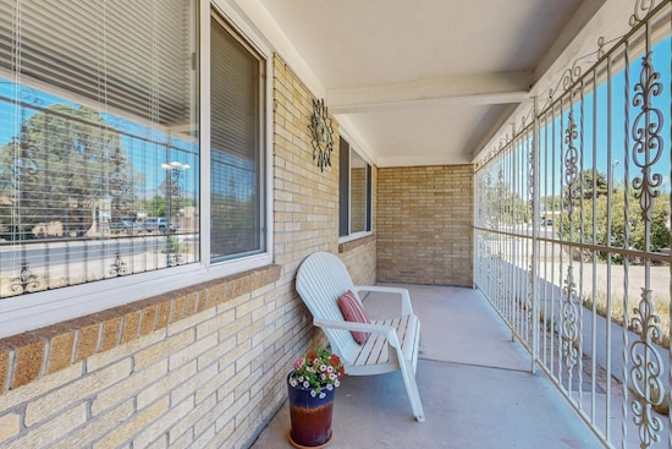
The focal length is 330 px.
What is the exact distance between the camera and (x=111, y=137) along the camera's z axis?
123cm

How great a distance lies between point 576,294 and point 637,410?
70 cm

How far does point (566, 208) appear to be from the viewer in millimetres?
2186

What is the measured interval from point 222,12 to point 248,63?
341 millimetres

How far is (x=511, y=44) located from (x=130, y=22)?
229 cm

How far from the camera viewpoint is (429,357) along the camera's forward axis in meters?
3.07

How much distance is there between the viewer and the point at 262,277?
1965 mm

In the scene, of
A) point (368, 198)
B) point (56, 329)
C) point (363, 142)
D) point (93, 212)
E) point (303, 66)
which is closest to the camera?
point (56, 329)

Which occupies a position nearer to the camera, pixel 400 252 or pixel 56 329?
pixel 56 329

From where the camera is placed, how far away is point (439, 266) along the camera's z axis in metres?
6.25

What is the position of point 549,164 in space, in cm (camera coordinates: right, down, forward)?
(164, -46, 251)

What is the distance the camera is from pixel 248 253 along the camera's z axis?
206 centimetres

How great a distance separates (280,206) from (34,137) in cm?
143

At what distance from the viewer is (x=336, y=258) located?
320 centimetres

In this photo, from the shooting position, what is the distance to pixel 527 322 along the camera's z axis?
3.19 meters

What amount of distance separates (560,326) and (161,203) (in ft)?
7.97

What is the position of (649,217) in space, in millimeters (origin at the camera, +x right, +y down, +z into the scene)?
(1281, -30, 1323)

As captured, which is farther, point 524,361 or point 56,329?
point 524,361

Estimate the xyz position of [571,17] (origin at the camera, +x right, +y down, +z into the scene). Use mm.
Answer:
(1395, -1223, 1915)

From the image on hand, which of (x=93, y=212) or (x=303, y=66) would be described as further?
(x=303, y=66)

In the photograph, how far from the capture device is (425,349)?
3.24 m

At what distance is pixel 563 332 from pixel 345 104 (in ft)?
8.32

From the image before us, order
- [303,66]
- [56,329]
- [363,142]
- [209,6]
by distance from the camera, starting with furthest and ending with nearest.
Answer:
[363,142] > [303,66] > [209,6] > [56,329]
